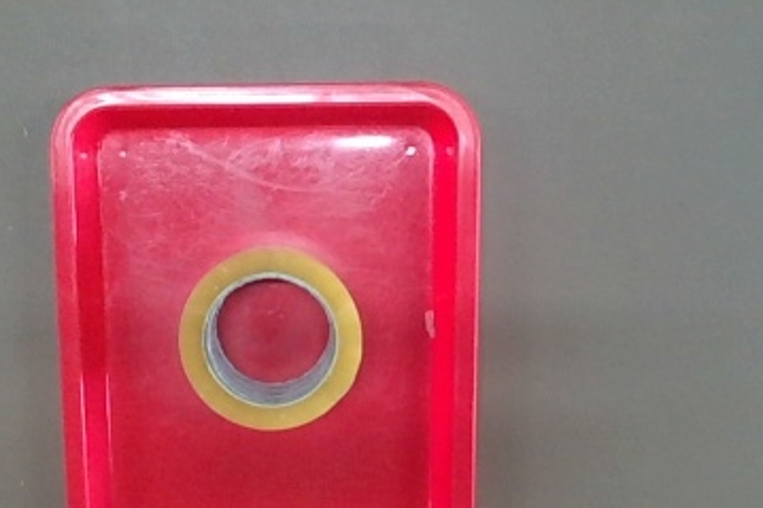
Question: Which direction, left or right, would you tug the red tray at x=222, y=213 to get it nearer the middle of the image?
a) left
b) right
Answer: b

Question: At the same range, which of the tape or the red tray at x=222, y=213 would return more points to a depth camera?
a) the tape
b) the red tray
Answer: b

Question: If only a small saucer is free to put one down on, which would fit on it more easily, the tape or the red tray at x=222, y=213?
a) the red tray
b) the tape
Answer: b

